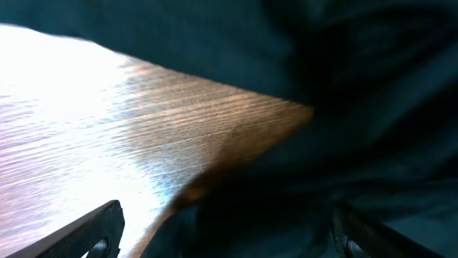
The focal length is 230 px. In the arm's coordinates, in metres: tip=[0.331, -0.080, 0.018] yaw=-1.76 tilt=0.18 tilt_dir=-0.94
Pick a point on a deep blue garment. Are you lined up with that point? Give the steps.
Deep blue garment: pixel (355, 57)
Spot straight below the gripper: (220, 173)
Gap right in the image ~ 0.068 m
Gap up in the image ~ 0.061 m
Image right, in the arm's axes = (cos(yaw), sin(yaw)) = (cos(-1.76), sin(-1.76)) = (-0.188, -0.982)
Image up, in the arm's axes = (-sin(yaw), cos(yaw)) = (0.982, -0.188)
Move = gap right * image right + gap up * image up = 0.068 * (-0.188, -0.982) + 0.061 * (0.982, -0.188) = (0.047, -0.078) m
Target = tip + move = (0.331, -0.080) + (0.047, -0.078) = (0.378, -0.158) m
Distance to move = sqrt(0.047**2 + (-0.078)**2) = 0.091 m
Lined up (within 0.02 m)? 0.091 >= 0.02, so no
